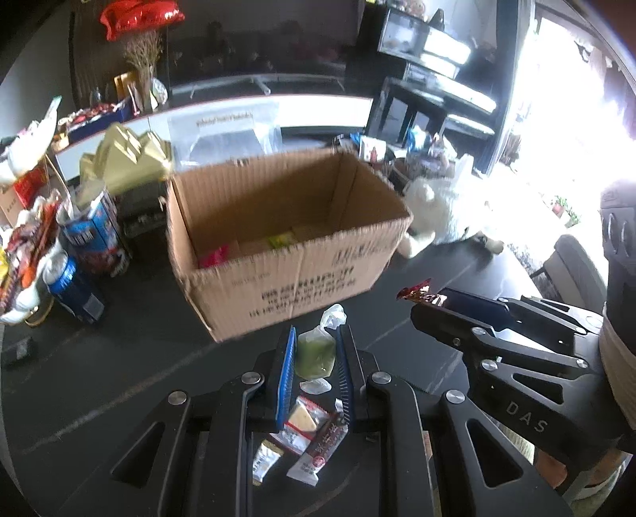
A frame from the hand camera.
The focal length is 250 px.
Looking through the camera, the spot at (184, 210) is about 27.0 cm away.
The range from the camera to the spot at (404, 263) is 40.6 cm.
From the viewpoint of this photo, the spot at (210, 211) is 29.2 cm away.
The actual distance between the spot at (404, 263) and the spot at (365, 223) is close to 12.8 cm.
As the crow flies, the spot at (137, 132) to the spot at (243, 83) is 71.5 cm.
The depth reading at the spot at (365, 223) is 32.7 cm.
